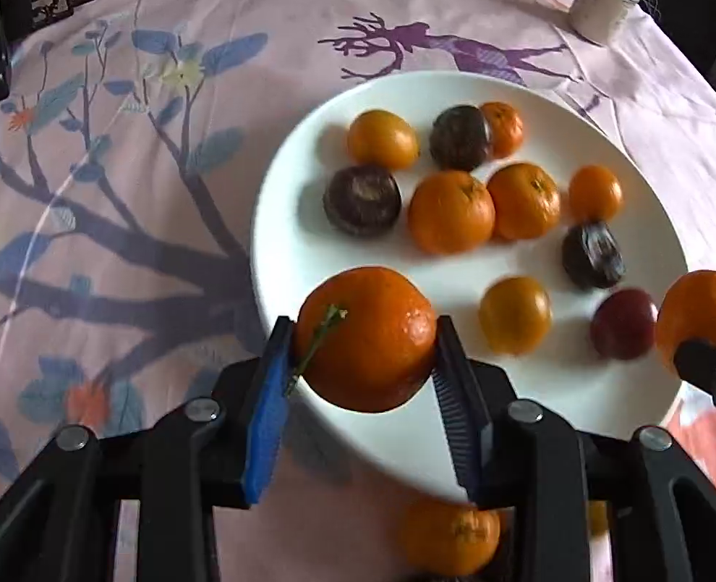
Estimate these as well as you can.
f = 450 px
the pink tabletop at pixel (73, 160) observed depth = 0.241 meters
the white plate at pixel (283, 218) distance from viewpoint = 0.212 meters
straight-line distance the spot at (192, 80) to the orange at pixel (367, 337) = 0.259 meters
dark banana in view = no
